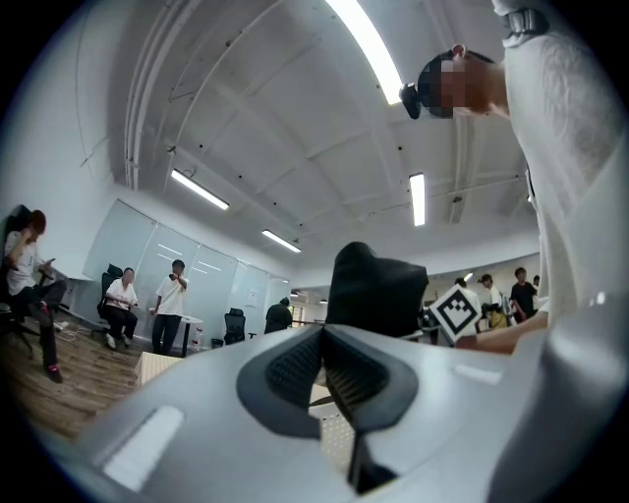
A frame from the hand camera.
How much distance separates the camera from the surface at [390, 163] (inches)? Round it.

90

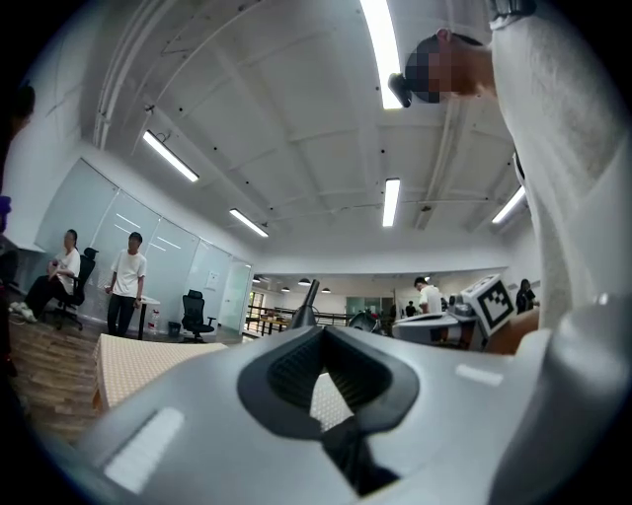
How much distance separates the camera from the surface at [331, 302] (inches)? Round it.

203

